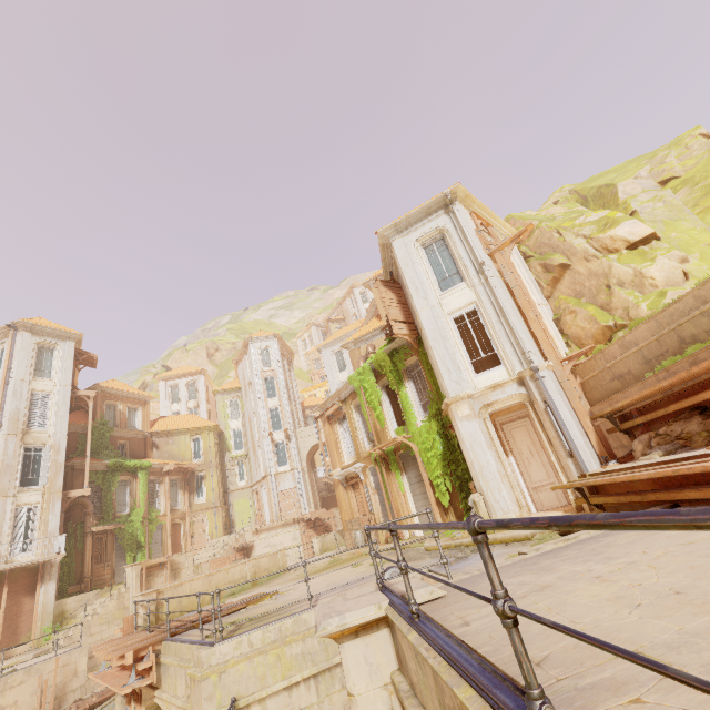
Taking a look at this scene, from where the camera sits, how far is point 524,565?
16.4 feet

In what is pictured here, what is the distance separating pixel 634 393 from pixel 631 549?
7941mm

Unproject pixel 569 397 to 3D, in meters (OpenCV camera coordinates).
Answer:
(7.05, 1.40, 11.66)

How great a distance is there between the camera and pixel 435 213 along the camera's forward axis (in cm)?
1562

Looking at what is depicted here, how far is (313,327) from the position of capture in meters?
70.8

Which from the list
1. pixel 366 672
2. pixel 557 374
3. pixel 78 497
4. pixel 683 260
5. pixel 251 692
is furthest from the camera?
pixel 78 497

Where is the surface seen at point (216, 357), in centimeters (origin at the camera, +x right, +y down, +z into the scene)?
(-2665, 54, 6850)

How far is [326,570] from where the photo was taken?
599 inches

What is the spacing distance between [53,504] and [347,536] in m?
19.4

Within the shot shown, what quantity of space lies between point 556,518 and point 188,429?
137 ft

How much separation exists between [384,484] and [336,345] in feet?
80.7

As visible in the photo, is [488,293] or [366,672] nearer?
[366,672]

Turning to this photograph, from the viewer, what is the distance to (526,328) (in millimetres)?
12938

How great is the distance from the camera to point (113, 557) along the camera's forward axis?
27.3m

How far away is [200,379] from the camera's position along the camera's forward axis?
164 feet

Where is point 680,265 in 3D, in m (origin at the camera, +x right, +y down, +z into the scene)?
(11.87, -3.25, 12.94)

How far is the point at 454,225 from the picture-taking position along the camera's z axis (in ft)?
49.6

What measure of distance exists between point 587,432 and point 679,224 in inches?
435

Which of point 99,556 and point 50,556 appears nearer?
point 50,556

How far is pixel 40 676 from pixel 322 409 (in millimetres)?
18080

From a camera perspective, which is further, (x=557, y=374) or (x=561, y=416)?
(x=557, y=374)

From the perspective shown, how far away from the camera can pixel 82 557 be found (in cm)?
2481

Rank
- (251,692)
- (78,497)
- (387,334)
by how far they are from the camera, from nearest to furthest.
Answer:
(251,692) < (387,334) < (78,497)
